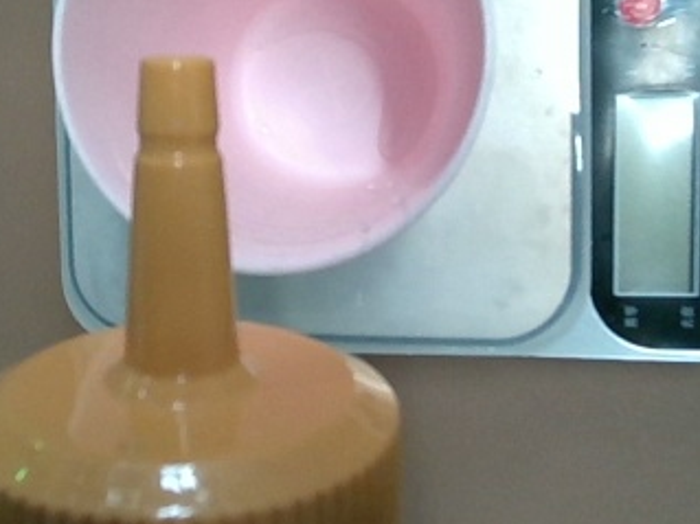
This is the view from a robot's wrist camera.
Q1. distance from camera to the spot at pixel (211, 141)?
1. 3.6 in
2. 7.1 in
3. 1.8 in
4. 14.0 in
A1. 1. 3.6 in

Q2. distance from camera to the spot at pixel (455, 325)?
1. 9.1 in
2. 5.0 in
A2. 1. 9.1 in

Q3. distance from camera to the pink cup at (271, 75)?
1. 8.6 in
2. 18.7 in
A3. 1. 8.6 in

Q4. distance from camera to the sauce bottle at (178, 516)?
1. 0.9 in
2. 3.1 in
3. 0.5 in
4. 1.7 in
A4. 2. 3.1 in

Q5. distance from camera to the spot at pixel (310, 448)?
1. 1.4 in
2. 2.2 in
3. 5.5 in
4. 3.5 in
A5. 4. 3.5 in

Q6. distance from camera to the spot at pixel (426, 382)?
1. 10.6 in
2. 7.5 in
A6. 1. 10.6 in

